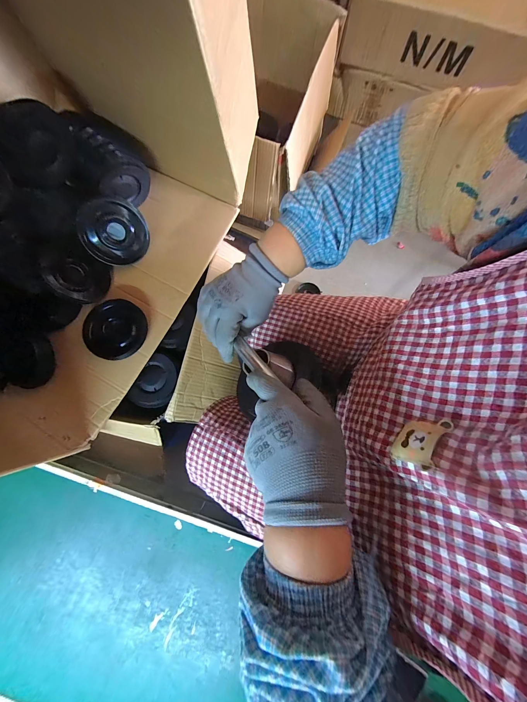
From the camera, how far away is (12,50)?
0.410m

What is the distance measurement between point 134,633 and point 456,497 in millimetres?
567

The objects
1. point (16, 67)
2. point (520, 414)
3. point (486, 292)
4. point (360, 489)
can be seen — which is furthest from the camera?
point (16, 67)

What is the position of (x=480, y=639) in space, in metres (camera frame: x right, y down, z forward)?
(0.124, 0.165, 0.149)

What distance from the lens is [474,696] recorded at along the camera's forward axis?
14.3 cm

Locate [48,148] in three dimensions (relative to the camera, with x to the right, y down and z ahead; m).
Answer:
(-0.368, -0.348, 0.446)

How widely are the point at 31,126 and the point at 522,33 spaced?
140.7 centimetres

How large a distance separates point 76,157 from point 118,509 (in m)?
0.639

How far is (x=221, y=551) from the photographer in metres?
0.455

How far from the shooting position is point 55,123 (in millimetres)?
432

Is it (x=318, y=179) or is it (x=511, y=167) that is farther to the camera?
(x=318, y=179)

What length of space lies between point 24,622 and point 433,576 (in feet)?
2.111

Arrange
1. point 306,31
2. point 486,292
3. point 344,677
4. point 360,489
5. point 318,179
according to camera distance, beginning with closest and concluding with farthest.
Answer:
1. point 344,677
2. point 486,292
3. point 360,489
4. point 318,179
5. point 306,31

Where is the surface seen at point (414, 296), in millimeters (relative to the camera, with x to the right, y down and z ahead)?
(161, -58, 276)

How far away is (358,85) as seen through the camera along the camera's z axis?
1049 millimetres

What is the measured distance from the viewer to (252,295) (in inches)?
12.38

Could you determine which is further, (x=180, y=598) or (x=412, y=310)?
(x=180, y=598)

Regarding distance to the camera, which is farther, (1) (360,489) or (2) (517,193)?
(1) (360,489)

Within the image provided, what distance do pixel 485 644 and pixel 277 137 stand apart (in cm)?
136.8

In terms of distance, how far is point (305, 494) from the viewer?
0.605ft

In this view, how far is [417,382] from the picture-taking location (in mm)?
229

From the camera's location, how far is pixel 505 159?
0.192 meters

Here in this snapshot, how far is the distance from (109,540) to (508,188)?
0.688 m
